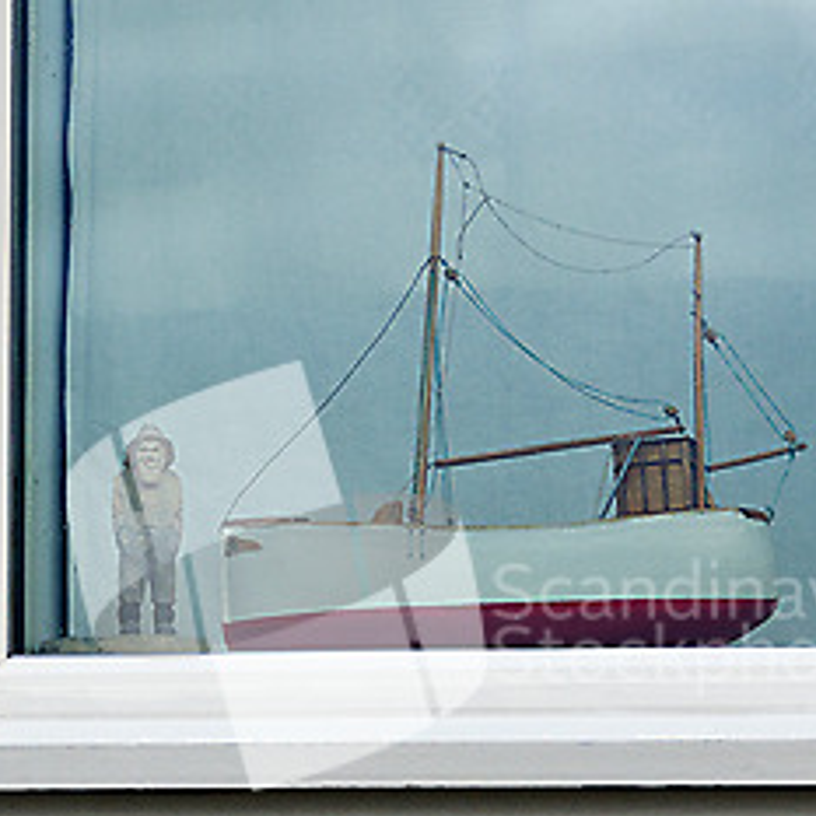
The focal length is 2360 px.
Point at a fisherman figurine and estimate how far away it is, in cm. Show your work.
Position in the image: (148, 530)
Opposite edges: (148, 425), (155, 632)
Span in pixels = sqrt((155 - 148)^2 + (632 - 425)^2) = 207 px
Actual span ≈ 14.0 cm
Distance from the camera = focal length * actual span / span in pixels = 2360 * 14.0 / 207 = 159.6 cm
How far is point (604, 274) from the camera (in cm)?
161.0
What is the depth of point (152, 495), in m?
1.602
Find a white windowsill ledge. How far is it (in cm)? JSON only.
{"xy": [548, 754], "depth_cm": 144.3}
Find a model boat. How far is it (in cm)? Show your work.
Position in the image: (516, 569)
Opposite edges: (229, 576), (768, 513)
Span in pixels = sqrt((768 - 229)^2 + (576 - 513)^2) = 543 px
Actual span ≈ 36.2 cm
Distance from the camera = focal length * actual span / span in pixels = 2360 * 36.2 / 543 = 157.3 cm
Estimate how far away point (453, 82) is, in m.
1.621
